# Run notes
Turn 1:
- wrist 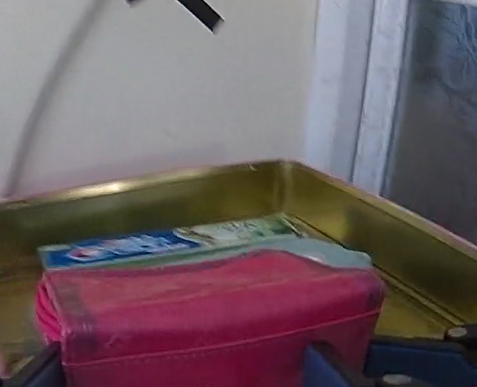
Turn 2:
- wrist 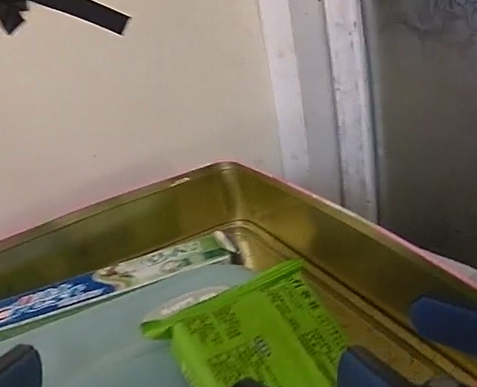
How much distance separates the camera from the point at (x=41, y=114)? From the viewpoint of this photo, the point at (x=41, y=114) is 42.8cm away.
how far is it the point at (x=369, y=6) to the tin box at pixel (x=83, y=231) Taking depth into account, the point at (x=369, y=6) and the tin box at pixel (x=83, y=231) are 33.5cm apart.
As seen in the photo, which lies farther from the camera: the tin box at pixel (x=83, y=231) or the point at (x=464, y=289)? Measured from the camera, the farther of the tin box at pixel (x=83, y=231) and the point at (x=464, y=289) is the tin box at pixel (x=83, y=231).
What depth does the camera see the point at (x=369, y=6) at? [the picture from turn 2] The distance from the camera to the point at (x=369, y=6) is 50.2cm.
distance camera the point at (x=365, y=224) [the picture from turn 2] Relative to the camera, the point at (x=365, y=224) sits at a depth of 30.9cm.
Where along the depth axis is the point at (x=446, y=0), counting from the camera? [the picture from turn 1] From where the picture was taken, the point at (x=446, y=0) is about 54.9cm away.
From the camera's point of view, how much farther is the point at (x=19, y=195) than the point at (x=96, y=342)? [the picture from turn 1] The camera's distance to the point at (x=19, y=195) is greater than its distance to the point at (x=96, y=342) by 32.5cm.
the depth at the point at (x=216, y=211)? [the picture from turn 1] The point at (x=216, y=211) appears at a camera distance of 49.6cm.
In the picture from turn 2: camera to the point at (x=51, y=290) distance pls The z-distance from the camera to the point at (x=51, y=290) is 37.3cm.
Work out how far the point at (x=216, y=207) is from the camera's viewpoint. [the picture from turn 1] Along the camera's viewing axis, the point at (x=216, y=207) is 49.5cm out.
